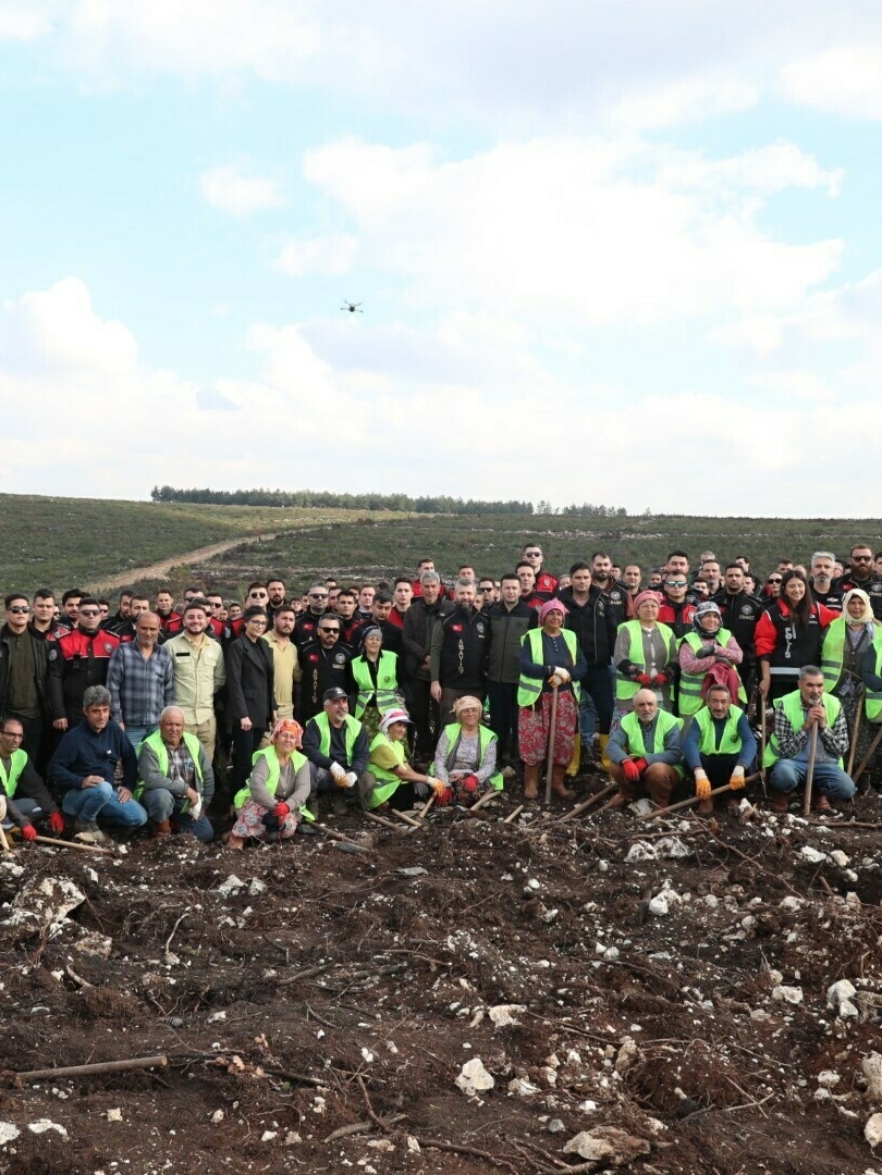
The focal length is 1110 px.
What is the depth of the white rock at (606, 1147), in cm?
435.9
